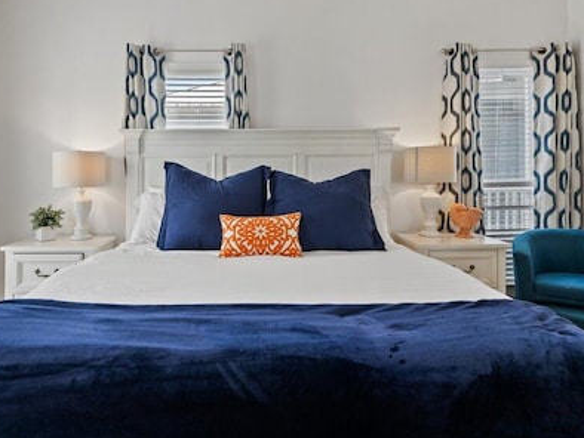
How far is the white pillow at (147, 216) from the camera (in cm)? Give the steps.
Endpoints: (154, 188), (140, 244)
Real span ≈ 37.0 cm
Span in the image = √((154 - 140)² + (244 - 188)²) = 58 px
Focal length ≈ 440 px
Distance from the camera = focal length · real span / span in the image = 440 · 37.0 / 58 = 280.7 cm
